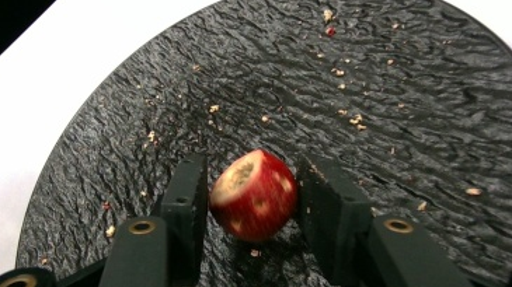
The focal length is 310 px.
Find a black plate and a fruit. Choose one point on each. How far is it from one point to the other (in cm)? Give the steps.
Black plate: pixel (247, 58), depth ~ 15.8 cm
Fruit: pixel (253, 193), depth ~ 8.7 cm
Gap in the image plane ~ 6.3 cm
Depth gap = 15.8 - 8.7 = 7.1 cm
Total distance = sqrt(gap in the image plane**2 + depth gap**2) = sqrt(6.3**2 + 7.1**2) = 9.5 cm
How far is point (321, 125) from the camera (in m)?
0.121
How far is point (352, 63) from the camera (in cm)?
12.6
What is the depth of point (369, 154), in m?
0.106
